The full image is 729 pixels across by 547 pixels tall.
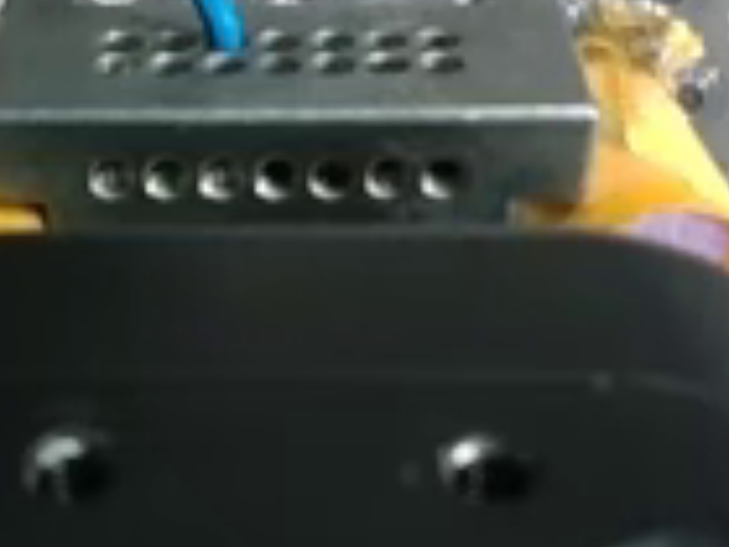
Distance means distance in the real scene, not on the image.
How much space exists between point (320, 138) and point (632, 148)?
0.105ft

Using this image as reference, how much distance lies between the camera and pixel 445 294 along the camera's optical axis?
0.345ft

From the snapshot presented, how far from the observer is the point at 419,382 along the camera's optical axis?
9.7 centimetres

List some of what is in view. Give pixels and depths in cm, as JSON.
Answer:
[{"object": "grey metal connector", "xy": [268, 96], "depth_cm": 14.4}]

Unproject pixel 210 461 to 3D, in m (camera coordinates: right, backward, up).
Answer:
(-0.009, -0.090, -0.011)

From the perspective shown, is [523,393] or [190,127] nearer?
[523,393]

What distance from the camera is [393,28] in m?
0.155

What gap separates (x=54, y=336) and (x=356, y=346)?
0.020m

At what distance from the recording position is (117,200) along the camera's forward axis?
0.482ft

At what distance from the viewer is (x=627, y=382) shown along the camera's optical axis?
98 mm

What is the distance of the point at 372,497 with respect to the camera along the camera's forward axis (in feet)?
0.290

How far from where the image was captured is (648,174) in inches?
6.00

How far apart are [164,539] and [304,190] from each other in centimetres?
6.7

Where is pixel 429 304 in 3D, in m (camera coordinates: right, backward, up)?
(0.004, -0.104, -0.002)

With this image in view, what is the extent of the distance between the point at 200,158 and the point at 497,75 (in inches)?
1.14

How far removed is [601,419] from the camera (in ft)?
0.313
